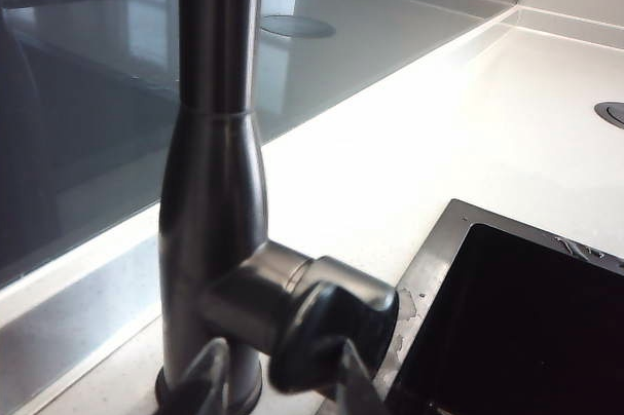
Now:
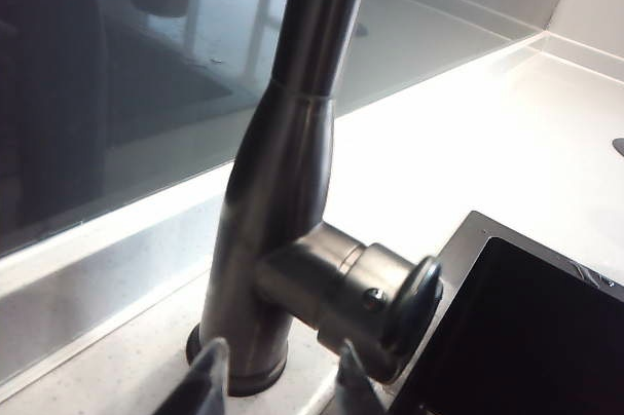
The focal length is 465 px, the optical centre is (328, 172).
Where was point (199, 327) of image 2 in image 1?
[164, 366]
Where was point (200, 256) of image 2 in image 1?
hidden
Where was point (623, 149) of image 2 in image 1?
[606, 113]
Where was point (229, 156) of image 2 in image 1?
hidden
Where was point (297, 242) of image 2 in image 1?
[241, 267]
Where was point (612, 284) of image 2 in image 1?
[602, 255]
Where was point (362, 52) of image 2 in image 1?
[317, 55]
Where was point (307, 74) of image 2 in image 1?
[215, 91]
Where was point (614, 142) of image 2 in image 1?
[596, 107]
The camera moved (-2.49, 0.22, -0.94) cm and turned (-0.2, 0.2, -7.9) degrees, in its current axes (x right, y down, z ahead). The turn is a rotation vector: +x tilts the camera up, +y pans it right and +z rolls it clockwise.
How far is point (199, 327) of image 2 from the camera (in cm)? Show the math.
In image 1: (164, 366)
Lens distortion: small
With the camera's turn undone = (164, 366) rotated by (0.2, -0.2, 7.9) degrees = (137, 340)
Parallax in x = 137 - 199 = -62 px
Pixels from centre = 137 - 328 = -191 px
Depth = (focal length * move right - pixels from centre * move ahead) / parallax = (465 * (-2.49) - (-191) * (-0.94)) / (-62) = (-1157.85 - 179.54) / (-62) = -1337.39 / (-62) = 21.6 cm
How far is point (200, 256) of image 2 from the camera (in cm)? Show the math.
In image 1: hidden, so can't triangulate
Estimated depth ~ 26.3 cm
